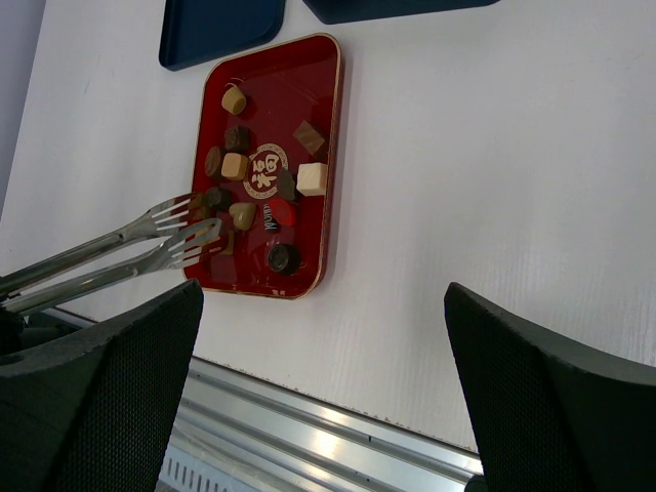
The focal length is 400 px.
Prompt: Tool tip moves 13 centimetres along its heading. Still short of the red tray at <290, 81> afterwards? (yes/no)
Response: Yes

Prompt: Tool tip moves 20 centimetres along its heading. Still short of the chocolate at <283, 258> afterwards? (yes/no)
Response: No

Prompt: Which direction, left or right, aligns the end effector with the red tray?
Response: left

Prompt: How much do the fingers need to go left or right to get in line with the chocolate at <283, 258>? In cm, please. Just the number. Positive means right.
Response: -3.8

